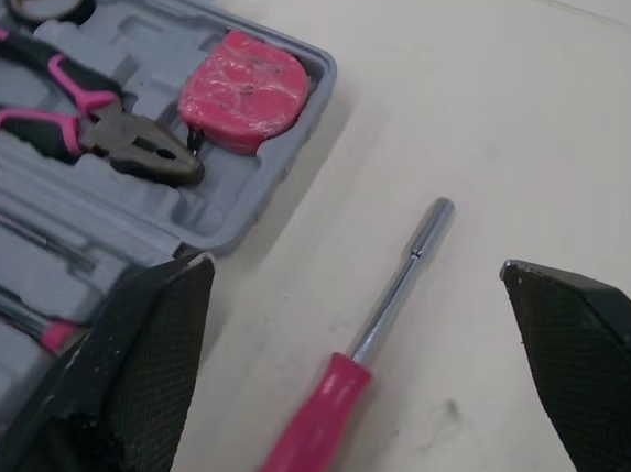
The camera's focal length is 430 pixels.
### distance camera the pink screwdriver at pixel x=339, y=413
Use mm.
About 166 mm.

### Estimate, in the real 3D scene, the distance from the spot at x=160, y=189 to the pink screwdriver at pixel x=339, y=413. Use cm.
About 12.2 cm, straight-line.

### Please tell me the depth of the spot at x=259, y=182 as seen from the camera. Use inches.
7.6 in or so.

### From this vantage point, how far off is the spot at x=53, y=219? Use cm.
18.5 cm.

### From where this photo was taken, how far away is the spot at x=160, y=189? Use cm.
I'd say 19.3 cm.

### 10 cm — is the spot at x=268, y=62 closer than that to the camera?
No

